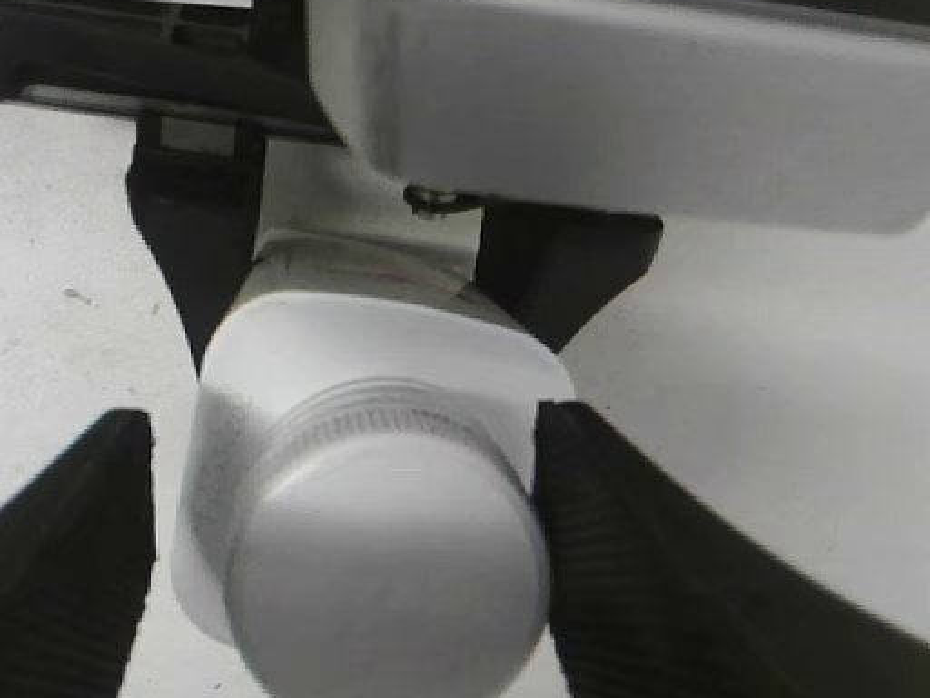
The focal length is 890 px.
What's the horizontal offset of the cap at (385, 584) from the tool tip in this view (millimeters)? right by 4 millimetres
